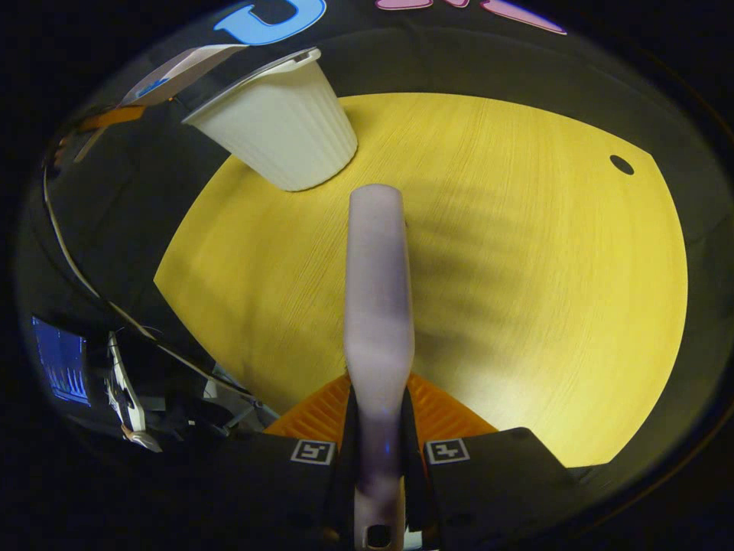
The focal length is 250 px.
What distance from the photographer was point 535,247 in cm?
20.9

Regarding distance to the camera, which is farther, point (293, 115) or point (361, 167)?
point (361, 167)

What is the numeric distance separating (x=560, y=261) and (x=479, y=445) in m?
0.227

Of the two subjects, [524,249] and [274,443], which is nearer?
[274,443]

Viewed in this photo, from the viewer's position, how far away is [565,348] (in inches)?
6.65

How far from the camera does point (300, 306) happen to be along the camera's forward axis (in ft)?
0.908

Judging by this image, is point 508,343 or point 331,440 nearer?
point 331,440

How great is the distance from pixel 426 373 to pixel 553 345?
13.1 centimetres

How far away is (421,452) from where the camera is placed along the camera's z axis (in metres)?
0.066

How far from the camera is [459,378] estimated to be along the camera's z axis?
0.200 metres

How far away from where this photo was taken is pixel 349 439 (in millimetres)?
77

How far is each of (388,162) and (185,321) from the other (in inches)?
17.76

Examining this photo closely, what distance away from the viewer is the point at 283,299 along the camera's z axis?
288 mm

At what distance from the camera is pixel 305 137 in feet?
0.787

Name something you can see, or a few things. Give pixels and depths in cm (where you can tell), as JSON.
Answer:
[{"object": "small broom", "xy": [379, 305]}, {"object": "ribbed bin", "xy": [285, 130], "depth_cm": 21.9}, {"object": "yellow bench", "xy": [534, 291], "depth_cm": 19.9}]

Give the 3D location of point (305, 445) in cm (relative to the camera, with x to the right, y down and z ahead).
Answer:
(-2.3, 6.9, 6.6)

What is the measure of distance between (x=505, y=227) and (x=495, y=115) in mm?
250

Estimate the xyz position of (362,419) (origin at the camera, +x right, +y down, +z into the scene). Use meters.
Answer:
(-0.003, 0.079, 0.099)
